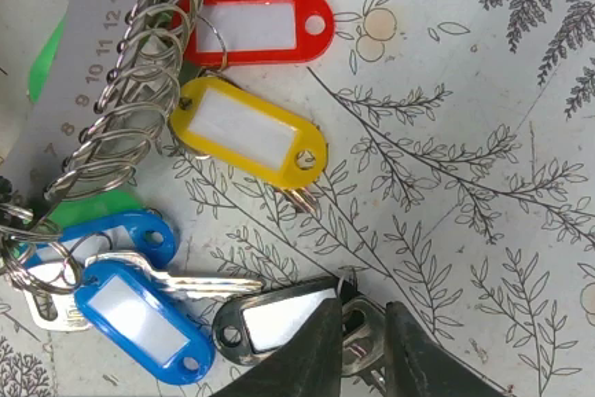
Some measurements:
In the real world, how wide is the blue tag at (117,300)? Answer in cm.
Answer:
2.1 cm
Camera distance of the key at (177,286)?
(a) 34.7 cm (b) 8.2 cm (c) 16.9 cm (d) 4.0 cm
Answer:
c
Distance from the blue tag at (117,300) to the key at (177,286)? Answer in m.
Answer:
0.018 m
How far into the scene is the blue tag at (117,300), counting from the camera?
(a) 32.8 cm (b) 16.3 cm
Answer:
b
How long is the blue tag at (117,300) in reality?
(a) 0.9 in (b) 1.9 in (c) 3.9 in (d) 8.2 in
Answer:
b
